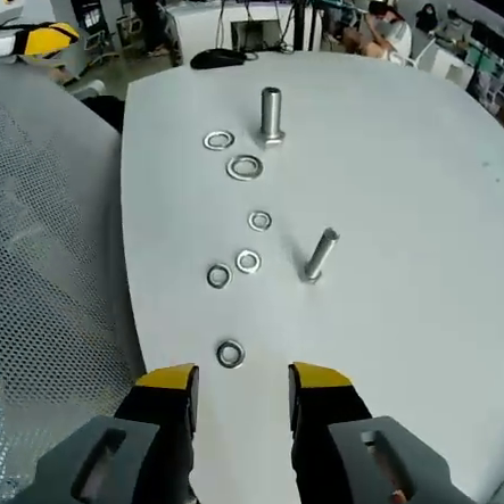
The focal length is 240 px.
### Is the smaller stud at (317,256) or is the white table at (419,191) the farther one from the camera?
The white table

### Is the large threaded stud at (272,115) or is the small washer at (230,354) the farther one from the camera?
The large threaded stud

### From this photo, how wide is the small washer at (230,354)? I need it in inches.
Approx. 0.8 in

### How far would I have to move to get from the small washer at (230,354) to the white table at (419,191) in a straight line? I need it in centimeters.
Approx. 26.0 cm

